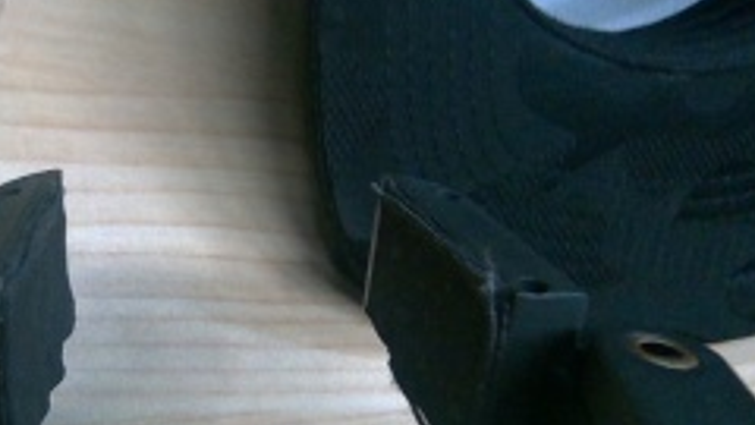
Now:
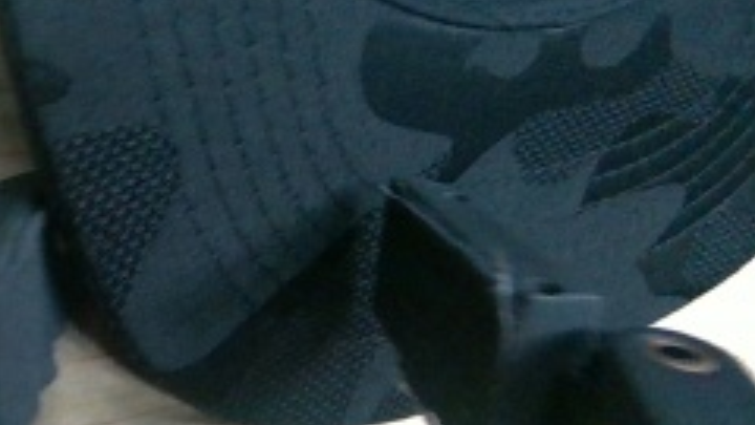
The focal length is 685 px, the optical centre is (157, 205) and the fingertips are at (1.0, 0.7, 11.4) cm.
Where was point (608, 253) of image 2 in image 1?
[692, 268]
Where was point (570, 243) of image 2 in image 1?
[662, 251]
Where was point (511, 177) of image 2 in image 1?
[619, 180]
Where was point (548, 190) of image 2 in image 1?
[648, 200]
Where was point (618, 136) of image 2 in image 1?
[711, 172]
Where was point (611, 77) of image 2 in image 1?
[710, 123]
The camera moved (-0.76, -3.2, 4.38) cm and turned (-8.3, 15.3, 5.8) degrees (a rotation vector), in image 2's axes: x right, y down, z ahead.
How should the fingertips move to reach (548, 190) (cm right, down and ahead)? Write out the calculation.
Match in image 1: (648, 200)
Lens distortion: small
Corrected for the turn = (648, 200) rotated by (8.3, -15.3, -5.8) degrees = (409, 72)
Shift in x = 409 − 548 = -139 px
Pixels from centre = 409 − 157 = 252 px
Depth = (focal length × move right − pixels from centre × move ahead) / shift = (685 × (-0.76) − 252 × 4.38) / (-139) = (-520.6 − 1103.76) / (-139) = -1624.36 / (-139) = 11.7 cm
Right of the camera = (x − centre x) × depth / focal length = (548 − 157) × 11.7 / 685 = 6.7 cm
Down from the camera = (y − centre y) × depth / focal length = (190 − 205) × 11.7 / 685 = -0.3 cm
Offset = (right, down, depth) − fingertips = (6.7, -0.3, 11.7) − (1.0, 0.7, 11.4) = (5.7, -1.0, 0.3) cm
Between the fingers? no
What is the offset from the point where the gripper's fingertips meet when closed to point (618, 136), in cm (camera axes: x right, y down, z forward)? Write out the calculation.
Match in image 1: (711, 172)
Lens distortion: small
Corrected for the turn = (711, 172) rotated by (8.3, -15.3, -5.8) degrees = (455, 43)
Shift in x = 455 − 618 = -163 px
Pixels from centre = 455 − 157 = 298 px
Depth = (focal length × move right − pixels from centre × move ahead) / shift = (685 × (-0.76) − 298 × 4.38) / (-163) = (-520.6 − 1305.24) / (-163) = -1825.84 / (-163) = 11.2 cm
Right of the camera = (x − centre x) × depth / focal length = (618 − 157) × 11.2 / 685 = 7.5 cm
Down from the camera = (y − centre y) × depth / focal length = (136 − 205) × 11.2 / 685 = -1.1 cm
Offset = (right, down, depth) − fingertips = (7.5, -1.1, 11.2) − (1.0, 0.7, 11.4) = (6.5, -1.8, -0.2) cm
Between the fingers? no
